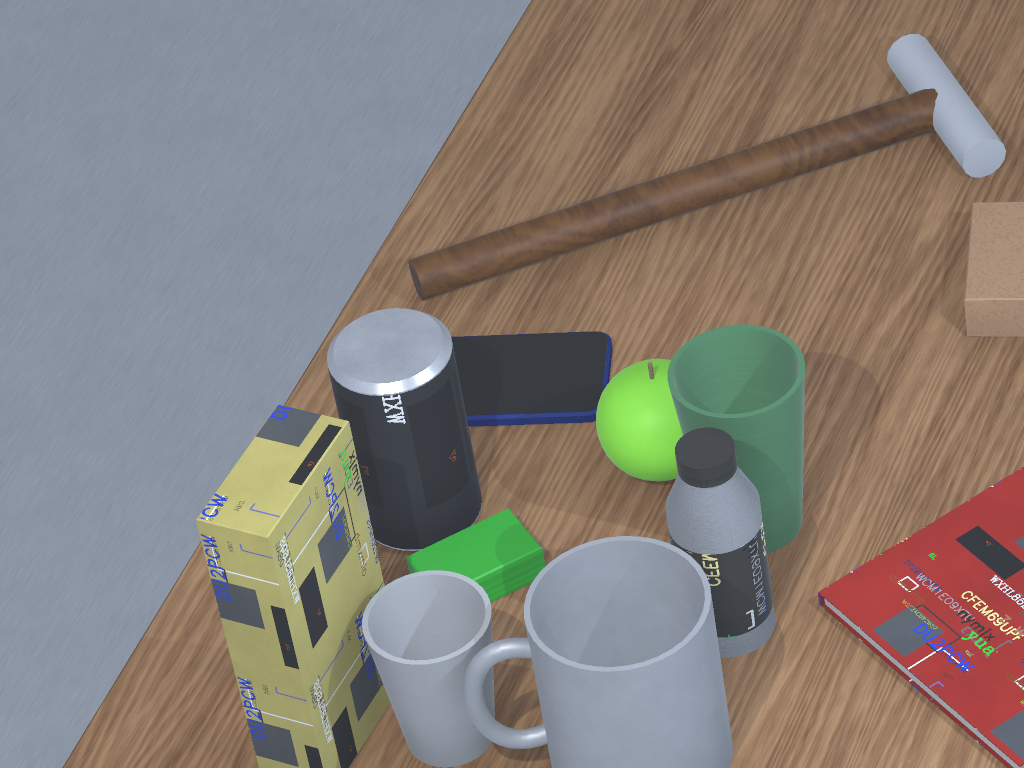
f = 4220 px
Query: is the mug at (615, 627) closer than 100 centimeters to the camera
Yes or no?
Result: No.
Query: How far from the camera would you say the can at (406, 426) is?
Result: 218 centimeters.
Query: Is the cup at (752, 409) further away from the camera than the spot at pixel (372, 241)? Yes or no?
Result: No.
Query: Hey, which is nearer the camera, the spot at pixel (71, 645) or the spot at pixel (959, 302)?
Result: The spot at pixel (959, 302).
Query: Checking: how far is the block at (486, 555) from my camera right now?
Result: 221 centimeters.
